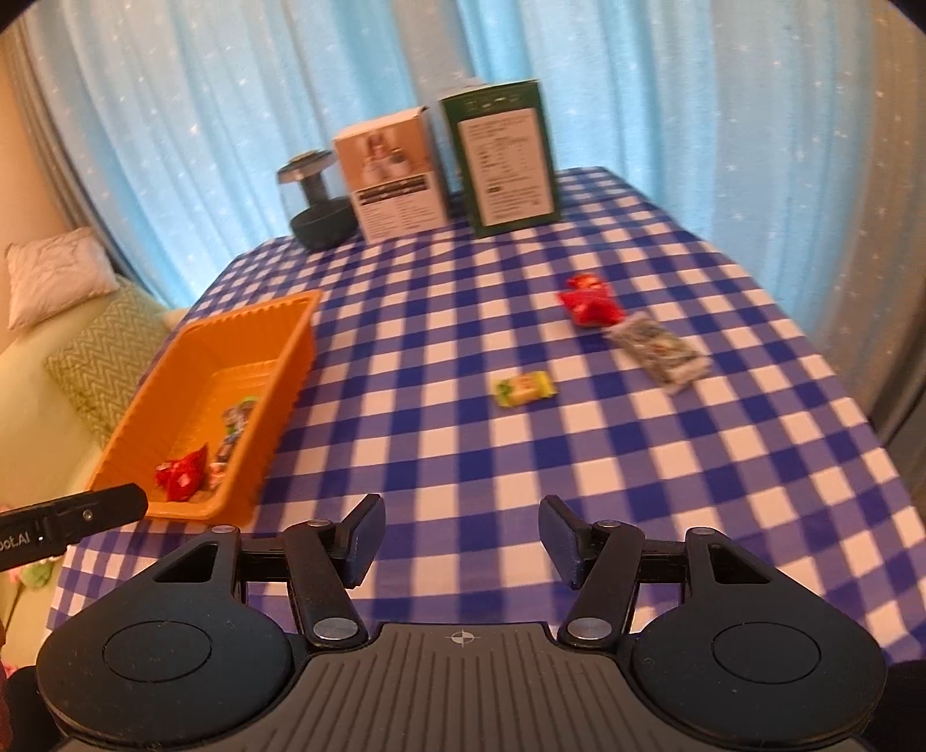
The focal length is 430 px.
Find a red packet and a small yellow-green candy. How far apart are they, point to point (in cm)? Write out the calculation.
Red packet: at (591, 304), depth ≈ 36.3 cm
Small yellow-green candy: at (524, 389), depth ≈ 33.7 cm
Offset across the image ≈ 9.9 cm
Depth offset = 36.3 - 33.7 = 2.6 cm
Distance = sqrt(offset across the image^2 + depth offset^2) = sqrt(9.9^2 + 2.6^2) = 10.2 cm
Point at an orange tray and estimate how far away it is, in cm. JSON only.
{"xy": [290, 359], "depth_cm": 38.1}
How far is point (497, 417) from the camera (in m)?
0.34
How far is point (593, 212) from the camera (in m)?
0.56
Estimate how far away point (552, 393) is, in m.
0.33
